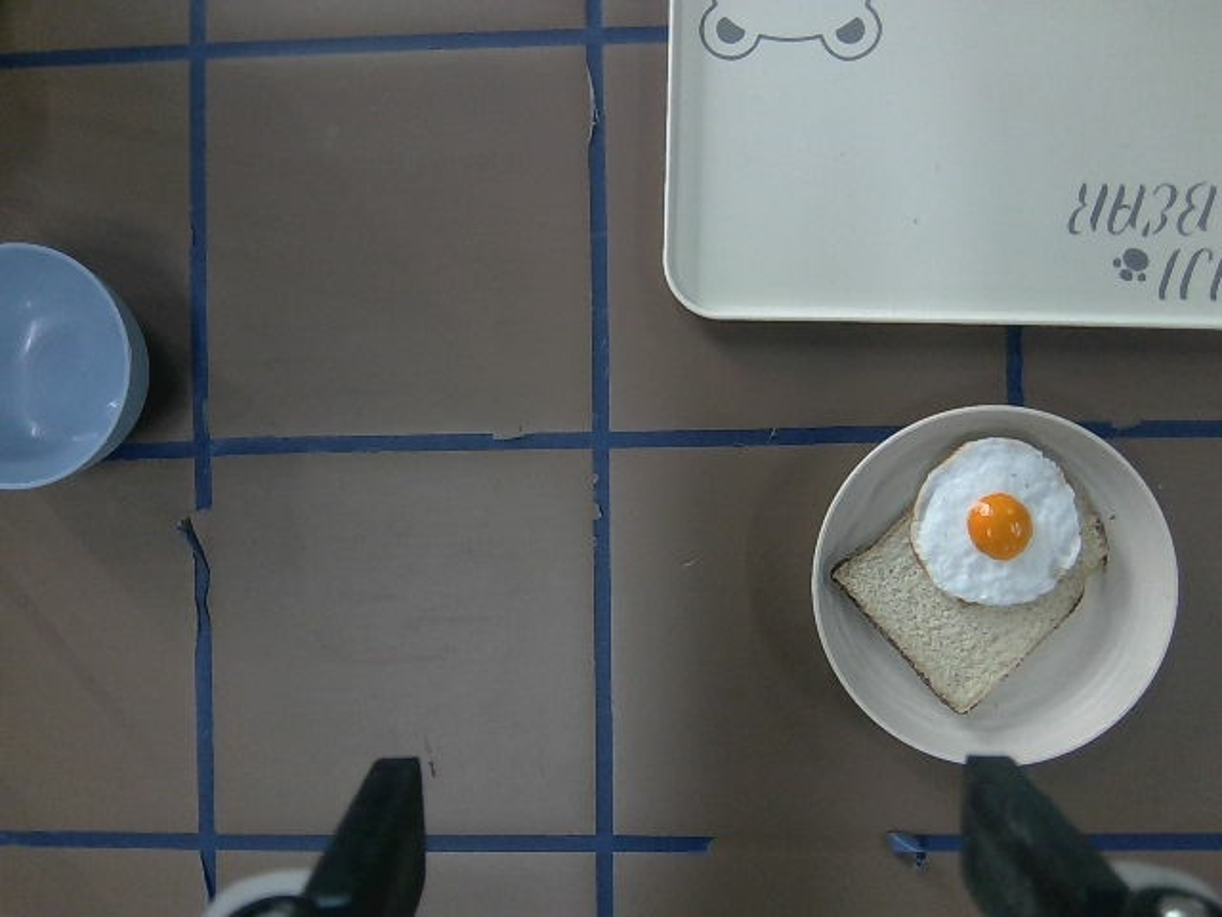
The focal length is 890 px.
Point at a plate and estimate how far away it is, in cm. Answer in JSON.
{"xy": [1093, 669], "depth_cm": 50.1}
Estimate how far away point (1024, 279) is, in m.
0.51
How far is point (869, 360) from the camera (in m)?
0.52
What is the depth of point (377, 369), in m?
0.53
